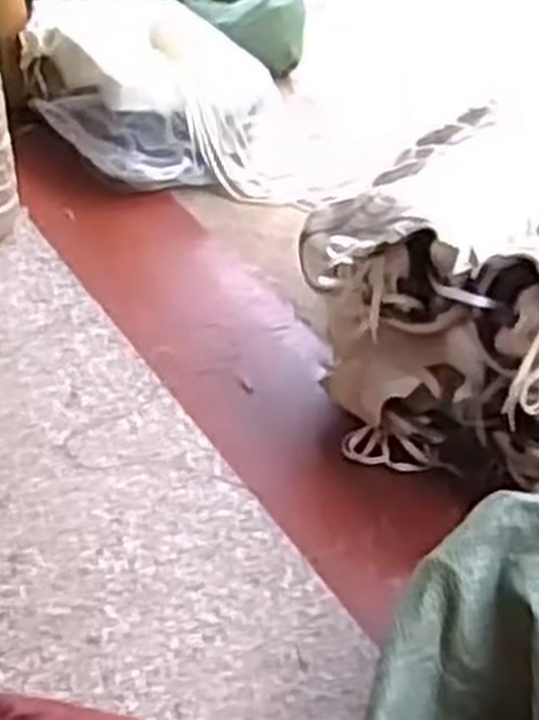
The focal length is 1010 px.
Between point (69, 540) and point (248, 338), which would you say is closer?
point (69, 540)

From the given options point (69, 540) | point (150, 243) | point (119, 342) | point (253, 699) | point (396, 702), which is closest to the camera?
point (396, 702)

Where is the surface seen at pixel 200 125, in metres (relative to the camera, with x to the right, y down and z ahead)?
(-0.106, -0.345, 1.565)

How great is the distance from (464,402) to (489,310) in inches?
5.27

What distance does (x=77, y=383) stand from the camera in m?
1.246

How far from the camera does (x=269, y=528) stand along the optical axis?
1093 mm

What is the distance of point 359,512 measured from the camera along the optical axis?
3.679 ft

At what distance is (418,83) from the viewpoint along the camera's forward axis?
1989mm

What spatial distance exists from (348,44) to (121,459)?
1.181 m

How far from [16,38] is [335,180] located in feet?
1.823

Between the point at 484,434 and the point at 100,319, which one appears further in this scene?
the point at 100,319

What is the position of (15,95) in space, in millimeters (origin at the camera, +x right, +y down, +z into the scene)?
(-400, -410, 1615)

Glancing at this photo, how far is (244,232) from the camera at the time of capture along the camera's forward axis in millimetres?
1524

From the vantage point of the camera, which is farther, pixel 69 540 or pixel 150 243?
pixel 150 243

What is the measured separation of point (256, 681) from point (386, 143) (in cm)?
109.8

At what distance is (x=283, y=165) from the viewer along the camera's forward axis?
1.689 meters

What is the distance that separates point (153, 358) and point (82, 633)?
43.0 centimetres

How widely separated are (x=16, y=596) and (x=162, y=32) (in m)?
1.094

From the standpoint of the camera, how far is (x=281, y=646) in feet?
3.209

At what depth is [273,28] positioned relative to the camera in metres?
1.909

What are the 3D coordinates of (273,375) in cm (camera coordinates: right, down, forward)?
(0.4, 2.0, 127.5)

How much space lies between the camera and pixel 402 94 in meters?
1.949

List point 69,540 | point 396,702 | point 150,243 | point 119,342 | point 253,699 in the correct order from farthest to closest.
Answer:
point 150,243, point 119,342, point 69,540, point 253,699, point 396,702
